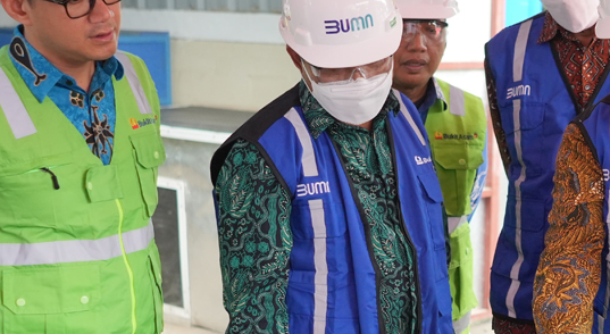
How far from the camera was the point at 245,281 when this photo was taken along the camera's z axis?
6.85 feet

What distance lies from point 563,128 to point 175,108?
13.1 ft

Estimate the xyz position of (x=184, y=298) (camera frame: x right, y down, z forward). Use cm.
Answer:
(-64, 70, 572)

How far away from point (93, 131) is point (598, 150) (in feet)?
3.37

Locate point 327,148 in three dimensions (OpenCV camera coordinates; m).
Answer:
(0.05, -0.04, 2.17)

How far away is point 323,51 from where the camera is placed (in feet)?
6.97

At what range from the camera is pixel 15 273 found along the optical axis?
2114mm

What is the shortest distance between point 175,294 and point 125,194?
11.8 feet

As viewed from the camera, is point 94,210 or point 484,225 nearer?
point 94,210

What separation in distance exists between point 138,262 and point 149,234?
9 centimetres

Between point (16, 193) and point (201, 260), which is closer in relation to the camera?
point (16, 193)

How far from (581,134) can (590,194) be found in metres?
0.13

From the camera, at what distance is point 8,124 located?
2117 mm

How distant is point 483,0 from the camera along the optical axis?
5.27 metres

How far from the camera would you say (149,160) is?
236cm

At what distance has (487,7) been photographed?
529 cm

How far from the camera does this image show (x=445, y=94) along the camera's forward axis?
120 inches

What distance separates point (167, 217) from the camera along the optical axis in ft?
18.8

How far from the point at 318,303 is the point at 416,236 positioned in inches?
10.4

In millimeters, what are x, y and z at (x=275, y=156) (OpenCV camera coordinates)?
(-56, -21, 2106)
